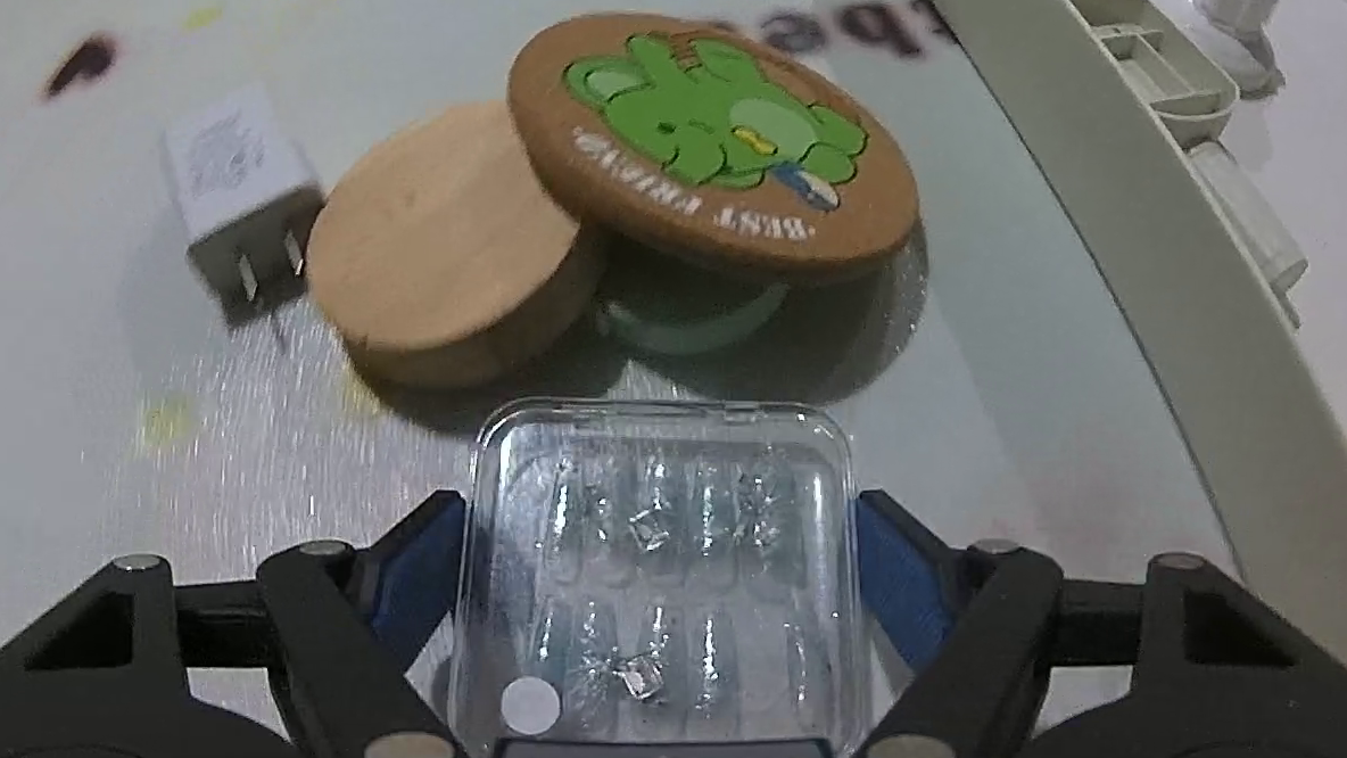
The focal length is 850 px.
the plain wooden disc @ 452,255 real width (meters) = 0.051
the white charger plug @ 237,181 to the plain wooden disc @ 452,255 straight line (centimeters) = 6.2
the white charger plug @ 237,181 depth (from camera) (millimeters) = 179
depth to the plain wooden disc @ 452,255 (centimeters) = 16.5
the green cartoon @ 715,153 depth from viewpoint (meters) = 0.174
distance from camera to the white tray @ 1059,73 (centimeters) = 19.0
